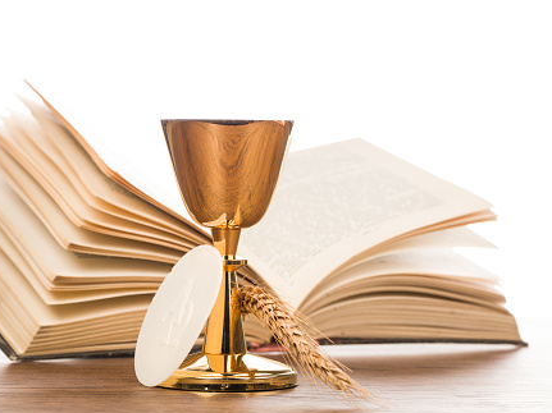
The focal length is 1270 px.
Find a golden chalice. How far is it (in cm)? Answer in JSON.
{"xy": [227, 207], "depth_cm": 79.1}
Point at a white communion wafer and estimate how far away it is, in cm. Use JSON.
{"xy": [178, 315], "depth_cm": 76.6}
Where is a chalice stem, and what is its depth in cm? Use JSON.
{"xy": [226, 308], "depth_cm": 79.4}
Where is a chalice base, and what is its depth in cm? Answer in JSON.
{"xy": [231, 374], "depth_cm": 77.7}
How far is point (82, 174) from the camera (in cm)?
87.3
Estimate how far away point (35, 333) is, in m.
0.863
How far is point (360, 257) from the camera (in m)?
0.961
